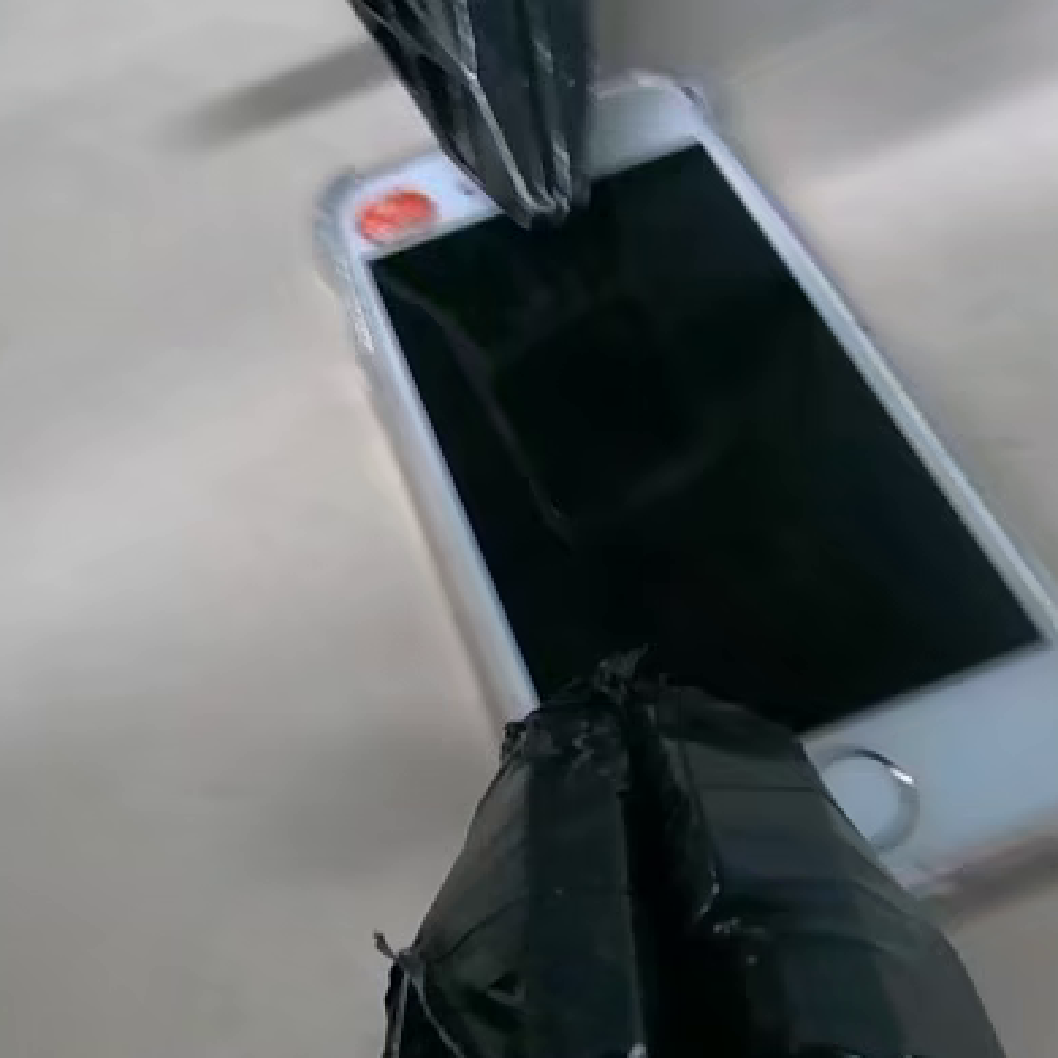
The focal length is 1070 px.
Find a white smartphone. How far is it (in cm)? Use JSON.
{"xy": [845, 576], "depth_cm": 10.6}
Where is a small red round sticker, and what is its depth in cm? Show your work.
Position in the image: (394, 215)
Edges: (359, 233), (427, 199)
Apparent size = √((427 - 359)² + (233 - 199)²) = 76 px
Real size ≈ 1.0 cm
Depth = focal length × real size / apparent size = 1070 × 1.0 / 76 = 14.1 cm
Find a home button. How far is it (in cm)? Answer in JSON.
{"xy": [869, 788], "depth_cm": 9.6}
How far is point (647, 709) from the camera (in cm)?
8.6
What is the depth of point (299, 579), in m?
0.122
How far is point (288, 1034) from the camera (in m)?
0.097
